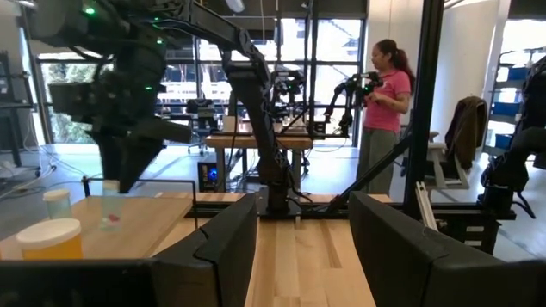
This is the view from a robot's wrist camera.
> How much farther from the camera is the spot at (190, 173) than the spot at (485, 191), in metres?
2.65
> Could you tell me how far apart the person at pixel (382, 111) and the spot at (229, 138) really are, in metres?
1.19
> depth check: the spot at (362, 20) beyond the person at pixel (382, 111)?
Yes
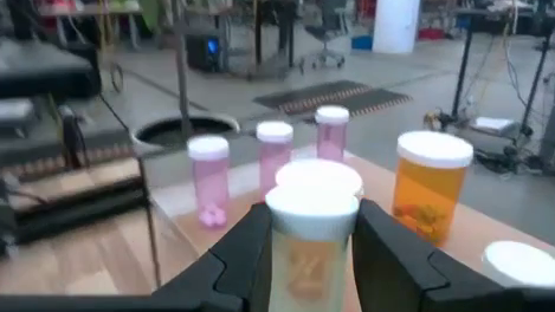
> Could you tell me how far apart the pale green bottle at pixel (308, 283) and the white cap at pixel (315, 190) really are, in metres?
0.03
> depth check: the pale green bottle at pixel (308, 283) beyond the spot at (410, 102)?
No
